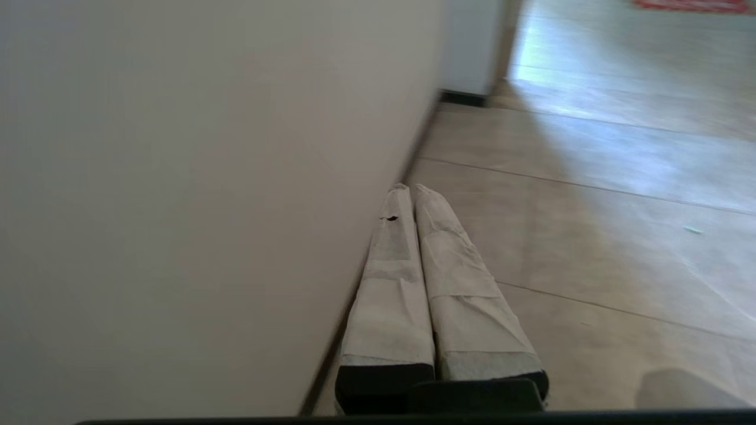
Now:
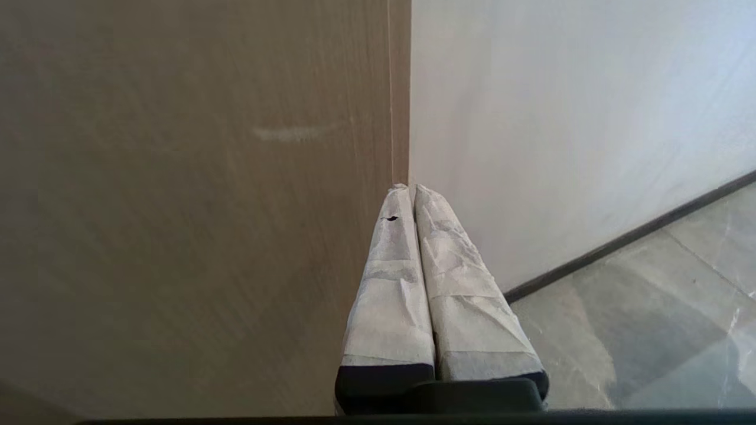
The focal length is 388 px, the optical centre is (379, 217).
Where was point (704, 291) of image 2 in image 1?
[668, 304]
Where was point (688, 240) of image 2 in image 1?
[655, 253]
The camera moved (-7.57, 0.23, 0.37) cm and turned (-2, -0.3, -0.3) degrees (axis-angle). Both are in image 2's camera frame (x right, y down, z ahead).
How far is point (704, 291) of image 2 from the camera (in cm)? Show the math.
Match in image 1: (668, 304)
Lens distortion: small
With the camera's turn undone = (668, 304) rotated by (2, 0.3, 0.3) degrees = (669, 292)
Disparity in x = 669 - 704 = -35 px
Pixels from centre = 669 - 379 = 290 px
Depth = (focal length * move right - pixels from centre * move ahead) / disparity = (388 * (-7.57) - 290 * 0.37) / (-35) = (-2937.16 - 107.3) / (-35) = -3044.46 / (-35) = 87.0 cm
